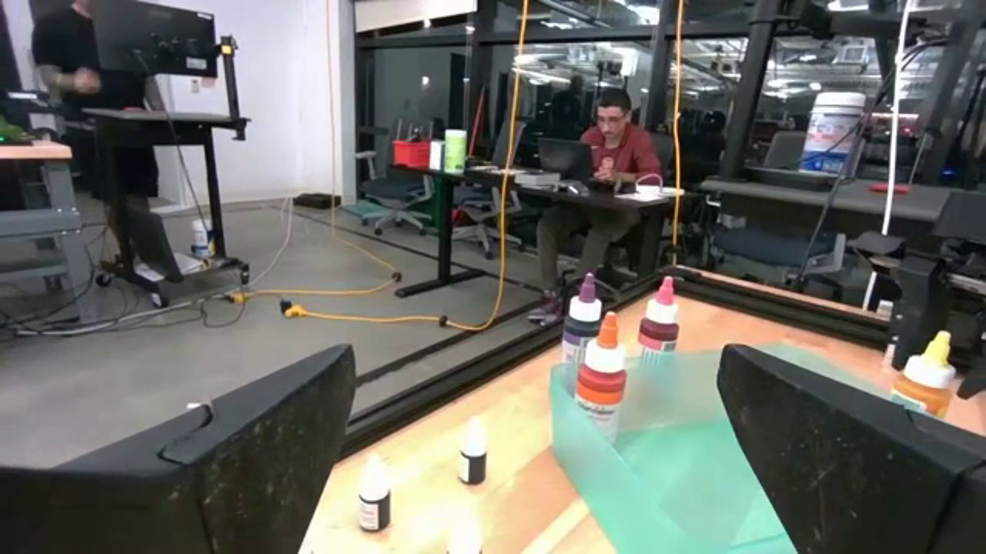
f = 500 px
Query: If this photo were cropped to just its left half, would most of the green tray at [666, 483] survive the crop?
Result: no
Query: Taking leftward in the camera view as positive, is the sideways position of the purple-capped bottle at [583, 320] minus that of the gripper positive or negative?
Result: negative
